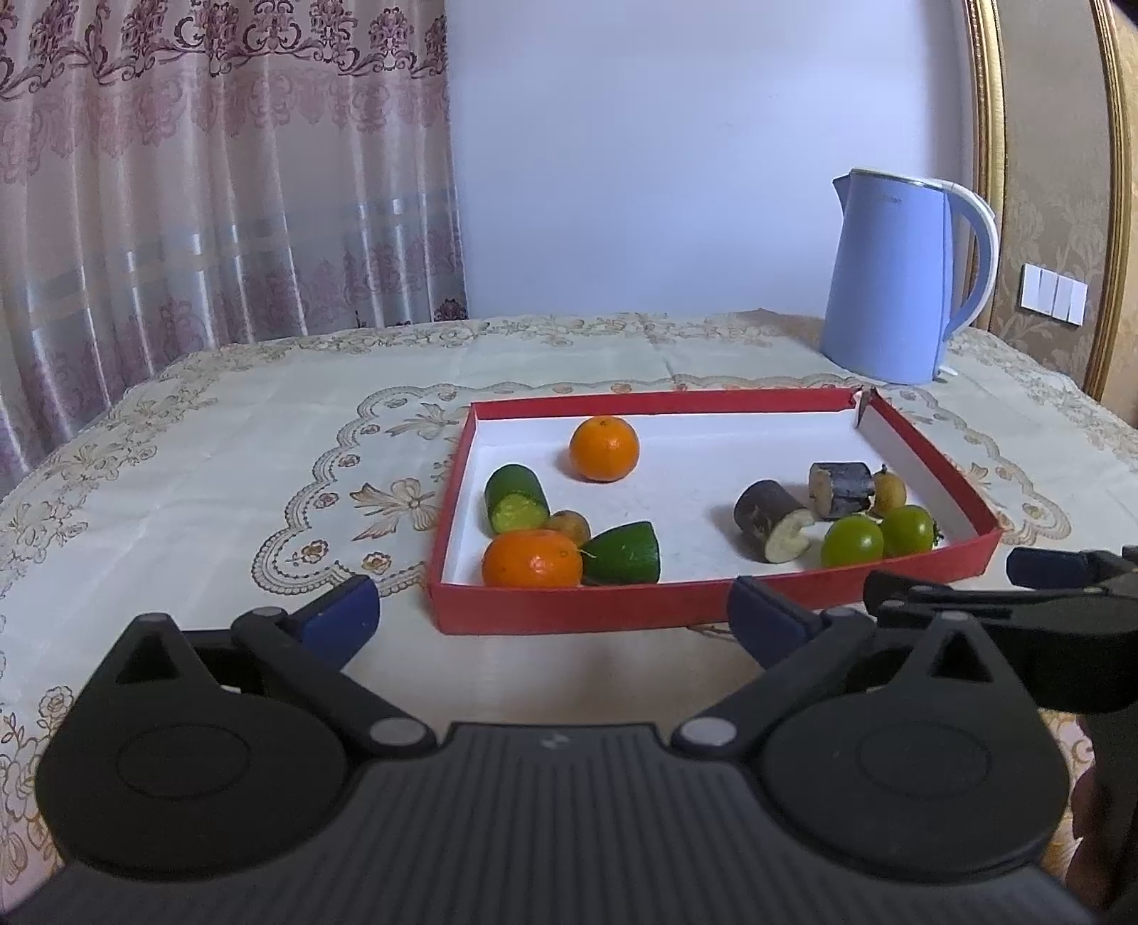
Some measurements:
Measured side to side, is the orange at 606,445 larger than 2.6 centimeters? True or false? True.
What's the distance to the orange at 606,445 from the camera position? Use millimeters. In camera coordinates, the orange at 606,445 has a depth of 319 millimeters.
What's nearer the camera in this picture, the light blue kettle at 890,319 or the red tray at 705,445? Between the red tray at 705,445 and the light blue kettle at 890,319, the nearer to the camera turns out to be the red tray.
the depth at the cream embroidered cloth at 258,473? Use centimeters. The range from the camera to the cream embroidered cloth at 258,473 is 36 centimeters.
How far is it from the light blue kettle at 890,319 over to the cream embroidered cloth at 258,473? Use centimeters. Straight-line distance, the light blue kettle at 890,319 to the cream embroidered cloth at 258,473: 62 centimeters.
